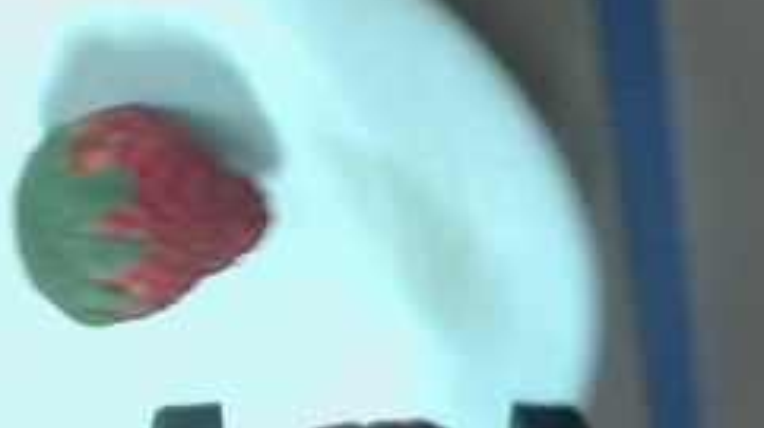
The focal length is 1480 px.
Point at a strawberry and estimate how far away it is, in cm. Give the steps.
Pixel: (131, 207)
Opposite edges: (30, 272), (211, 149)
Span in the image = √((211 - 30)² + (272 - 149)²) = 219 px
True span ≈ 3.1 cm
Distance from the camera = focal length × true span / span in the image = 1480 × 3.1 / 219 = 20.9 cm
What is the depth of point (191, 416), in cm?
14.7
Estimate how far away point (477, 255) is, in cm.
22.5
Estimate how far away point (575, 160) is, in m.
0.230
